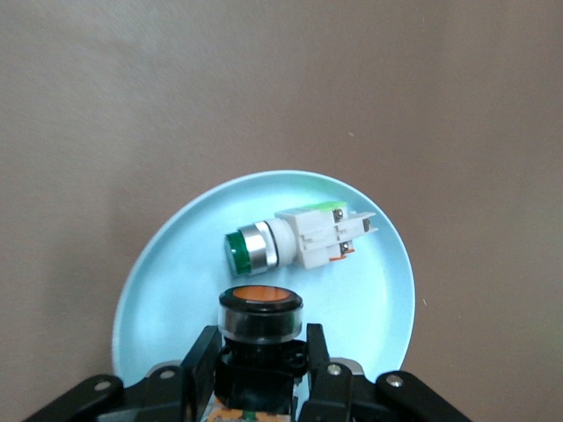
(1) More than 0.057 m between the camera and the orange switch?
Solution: Yep.
